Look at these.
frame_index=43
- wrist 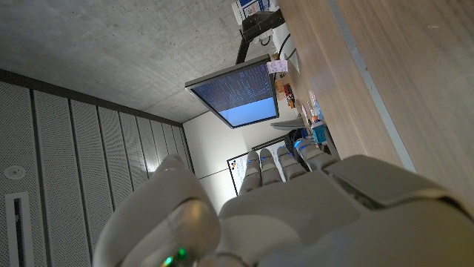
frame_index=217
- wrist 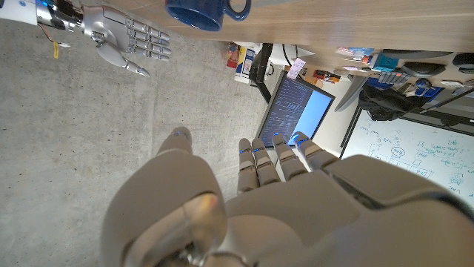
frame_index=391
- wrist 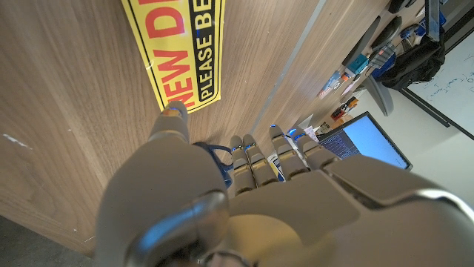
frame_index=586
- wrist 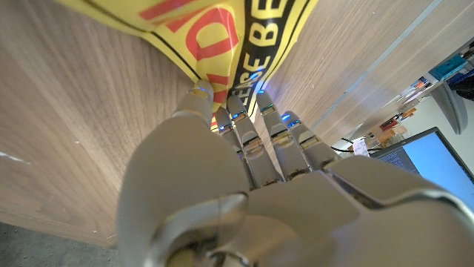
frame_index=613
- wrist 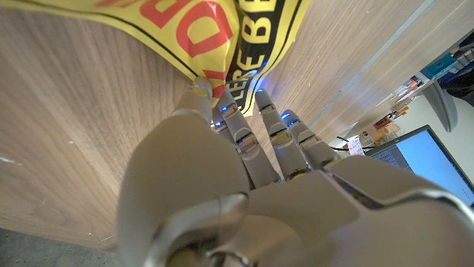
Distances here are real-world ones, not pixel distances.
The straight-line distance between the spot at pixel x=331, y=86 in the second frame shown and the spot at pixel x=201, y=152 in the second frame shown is 65.2 in.
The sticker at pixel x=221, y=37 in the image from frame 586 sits 3.6 in from the camera.
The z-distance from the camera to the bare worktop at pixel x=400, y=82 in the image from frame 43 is 7.0 in.
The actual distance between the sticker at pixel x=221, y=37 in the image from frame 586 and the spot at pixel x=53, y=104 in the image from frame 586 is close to 4.1 in.
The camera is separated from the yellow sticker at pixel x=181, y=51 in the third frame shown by 7.6 in.
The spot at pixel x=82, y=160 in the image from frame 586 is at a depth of 5.4 in.
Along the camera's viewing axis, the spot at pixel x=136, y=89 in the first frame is 62.4 in out.
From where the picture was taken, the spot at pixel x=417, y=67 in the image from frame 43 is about 6.0 in away.
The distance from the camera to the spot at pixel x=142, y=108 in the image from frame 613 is 5.7 in.
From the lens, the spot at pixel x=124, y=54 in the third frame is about 6.5 in away.
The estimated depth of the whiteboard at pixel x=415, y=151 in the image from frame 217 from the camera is 55.9 in.
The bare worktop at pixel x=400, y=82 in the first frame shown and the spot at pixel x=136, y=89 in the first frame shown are 73.3 in apart.
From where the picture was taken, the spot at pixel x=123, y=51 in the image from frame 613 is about 4.2 in away.
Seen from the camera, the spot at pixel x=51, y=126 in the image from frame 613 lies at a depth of 5.0 in.
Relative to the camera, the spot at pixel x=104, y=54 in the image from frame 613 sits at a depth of 4.1 in.
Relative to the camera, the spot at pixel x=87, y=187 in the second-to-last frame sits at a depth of 6.7 in.
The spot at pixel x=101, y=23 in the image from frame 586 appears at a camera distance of 3.0 in.
